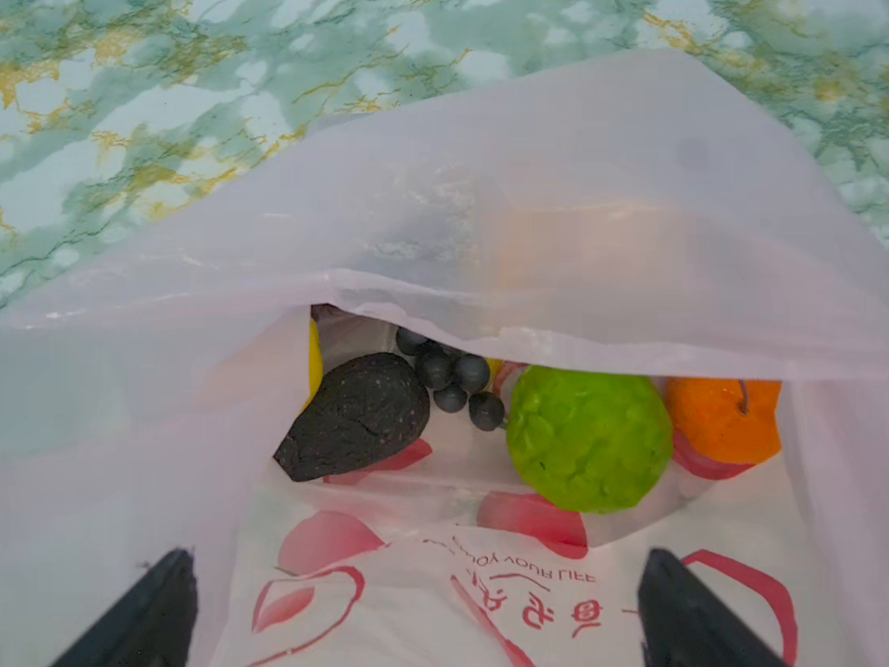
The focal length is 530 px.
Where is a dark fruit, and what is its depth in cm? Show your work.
Location: (354, 424)
Edges: (275, 458), (420, 381)
Size in pixels = sqrt((420 - 275)^2 + (458 - 381)^2) = 164 px
True size ≈ 8.1 cm
Distance from the camera = focal length * true size / size in pixels = 530 * 8.1 / 164 = 26.2 cm
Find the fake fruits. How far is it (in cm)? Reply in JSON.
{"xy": [567, 408], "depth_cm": 22.3}
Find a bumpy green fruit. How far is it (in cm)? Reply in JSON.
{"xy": [598, 448], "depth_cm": 21.8}
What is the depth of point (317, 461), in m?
0.256
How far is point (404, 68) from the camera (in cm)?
32.9
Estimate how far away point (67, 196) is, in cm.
34.3
